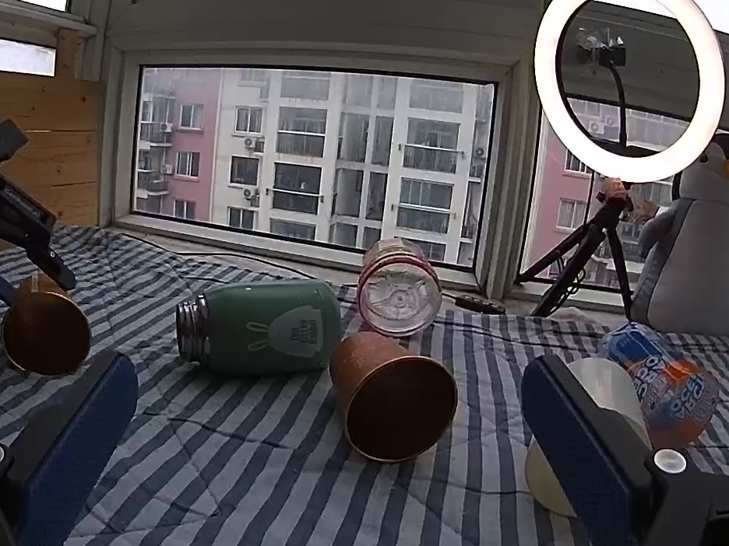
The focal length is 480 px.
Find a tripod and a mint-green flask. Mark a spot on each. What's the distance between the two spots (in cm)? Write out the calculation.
Tripod: at (586, 239), depth ≈ 54.1 cm
Mint-green flask: at (275, 327), depth ≈ 35.7 cm
Gap in the image plane ≈ 37.0 cm
Depth gap = 54.1 − 35.7 = 18.4 cm
Distance = √(gap in the image plane² + depth gap²) = √(37.0² + 18.4²) = 41.3 cm
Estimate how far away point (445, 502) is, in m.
0.234
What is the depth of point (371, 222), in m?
0.774
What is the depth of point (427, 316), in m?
0.477
